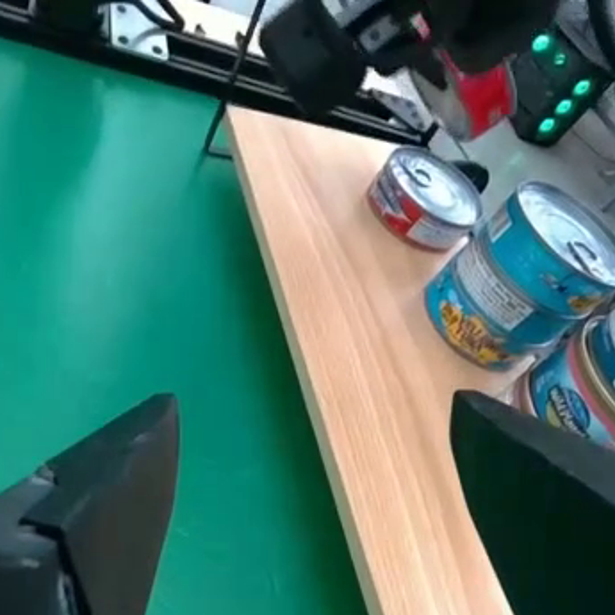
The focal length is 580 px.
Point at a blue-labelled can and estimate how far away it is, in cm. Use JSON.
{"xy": [558, 252], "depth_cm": 32.0}
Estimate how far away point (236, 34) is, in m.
0.622
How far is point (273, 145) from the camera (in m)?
0.442
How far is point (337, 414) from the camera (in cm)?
31.2
